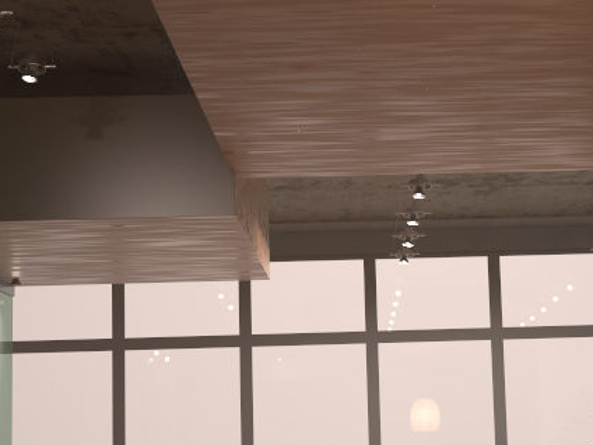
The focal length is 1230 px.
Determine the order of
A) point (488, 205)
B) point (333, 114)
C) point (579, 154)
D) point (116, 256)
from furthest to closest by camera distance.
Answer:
point (488, 205) > point (116, 256) > point (579, 154) > point (333, 114)

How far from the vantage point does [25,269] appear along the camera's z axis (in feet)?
23.6

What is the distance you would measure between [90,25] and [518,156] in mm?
1942

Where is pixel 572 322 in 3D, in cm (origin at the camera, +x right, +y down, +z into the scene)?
(225, 81, 991)

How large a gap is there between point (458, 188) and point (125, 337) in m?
3.04

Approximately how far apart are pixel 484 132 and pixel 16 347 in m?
6.10

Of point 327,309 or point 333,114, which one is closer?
point 333,114

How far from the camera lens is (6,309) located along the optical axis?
7717mm

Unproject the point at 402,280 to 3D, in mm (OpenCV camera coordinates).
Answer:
(863, 475, 10046)

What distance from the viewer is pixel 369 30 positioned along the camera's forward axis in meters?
3.76

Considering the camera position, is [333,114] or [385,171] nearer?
[333,114]

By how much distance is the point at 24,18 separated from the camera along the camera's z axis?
5432mm

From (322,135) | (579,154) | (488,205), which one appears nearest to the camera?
(322,135)

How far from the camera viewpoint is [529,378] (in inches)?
388

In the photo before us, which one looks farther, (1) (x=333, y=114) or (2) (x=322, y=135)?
(2) (x=322, y=135)

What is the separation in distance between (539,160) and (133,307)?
533 cm

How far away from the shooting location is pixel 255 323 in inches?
396

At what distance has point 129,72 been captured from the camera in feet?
20.2

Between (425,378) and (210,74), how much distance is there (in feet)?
20.0

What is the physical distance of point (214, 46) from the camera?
391 cm

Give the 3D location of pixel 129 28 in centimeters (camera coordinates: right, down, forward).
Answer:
(-72, -84, 555)

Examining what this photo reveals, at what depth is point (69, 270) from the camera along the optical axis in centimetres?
729

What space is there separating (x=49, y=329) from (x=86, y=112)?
4616 millimetres
